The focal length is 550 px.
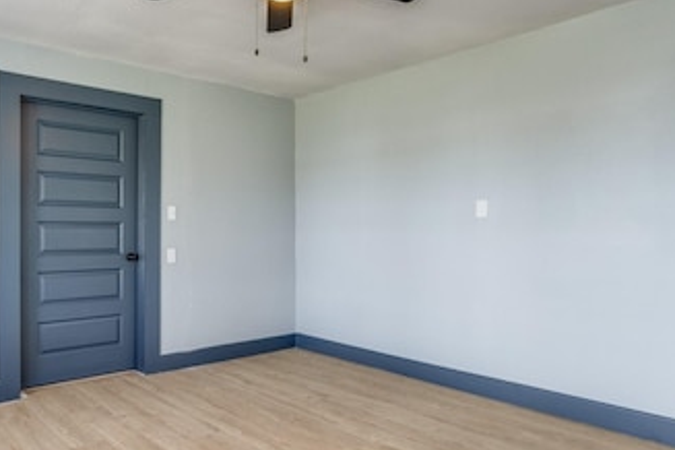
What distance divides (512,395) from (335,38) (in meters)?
2.78

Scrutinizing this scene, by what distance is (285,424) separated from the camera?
134 inches

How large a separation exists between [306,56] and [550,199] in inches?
78.6

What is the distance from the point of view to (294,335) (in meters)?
5.55

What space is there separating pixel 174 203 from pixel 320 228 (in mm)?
1503

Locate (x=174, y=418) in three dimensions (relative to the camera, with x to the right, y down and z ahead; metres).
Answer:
(-1.07, 1.25, 3.37)

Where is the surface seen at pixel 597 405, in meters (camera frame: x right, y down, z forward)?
(1.56, 1.13, 3.70)

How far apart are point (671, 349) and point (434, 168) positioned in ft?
6.34

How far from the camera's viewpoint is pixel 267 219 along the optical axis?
17.5 feet

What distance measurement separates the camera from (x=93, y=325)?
4.14 meters

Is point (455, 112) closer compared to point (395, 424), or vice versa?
point (395, 424)

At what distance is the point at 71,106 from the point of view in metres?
3.97

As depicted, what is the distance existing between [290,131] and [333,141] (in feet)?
1.85

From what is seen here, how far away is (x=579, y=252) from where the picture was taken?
3826 mm

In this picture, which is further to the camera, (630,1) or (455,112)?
(455,112)

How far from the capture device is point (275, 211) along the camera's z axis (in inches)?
213

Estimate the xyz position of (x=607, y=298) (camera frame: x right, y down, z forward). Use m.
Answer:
(1.61, 0.46, 3.71)

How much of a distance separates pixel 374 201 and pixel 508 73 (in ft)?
4.76

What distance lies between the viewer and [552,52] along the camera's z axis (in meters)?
3.94

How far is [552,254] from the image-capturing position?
3.94 m

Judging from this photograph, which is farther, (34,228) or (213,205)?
(213,205)
